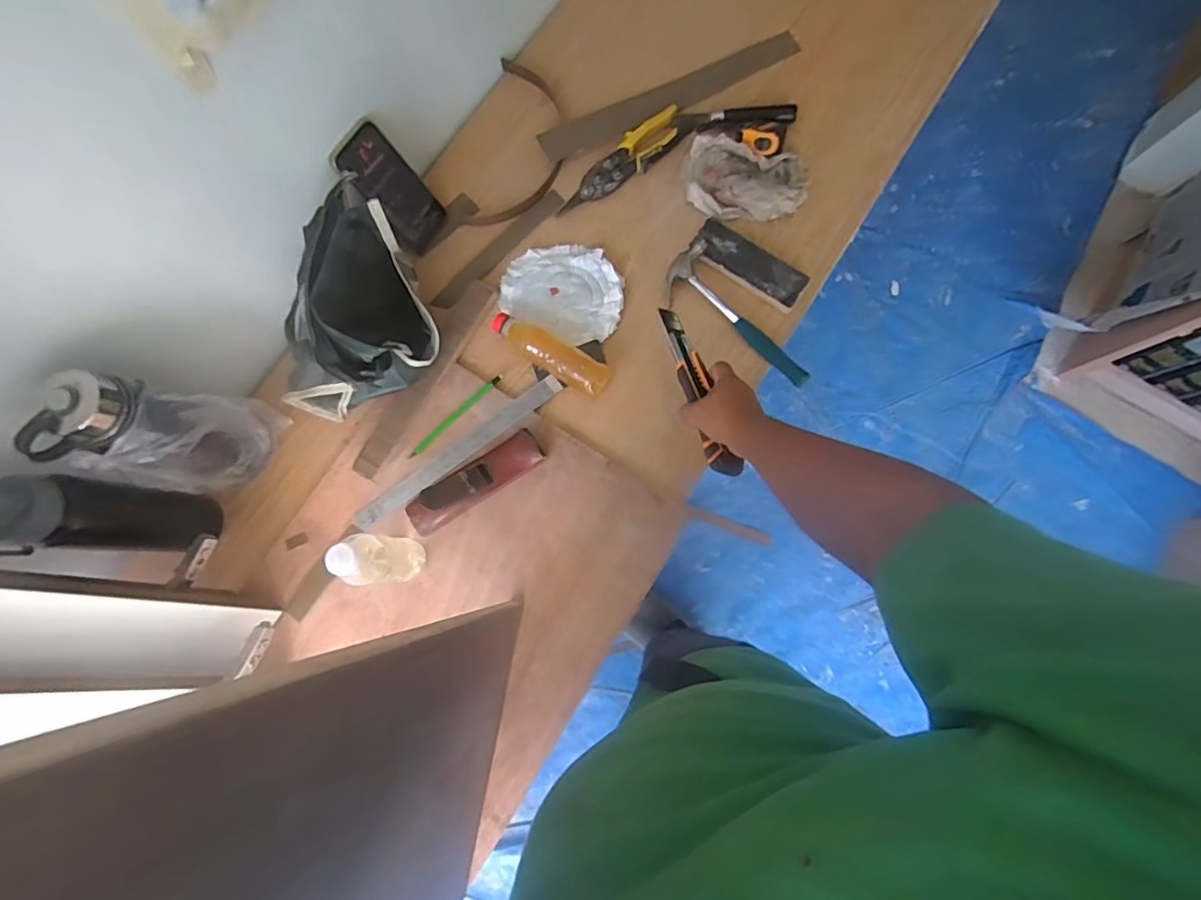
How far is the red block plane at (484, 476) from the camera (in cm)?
73.9
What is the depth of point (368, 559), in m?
0.633
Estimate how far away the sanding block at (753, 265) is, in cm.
79.9
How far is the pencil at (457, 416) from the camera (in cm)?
78.6
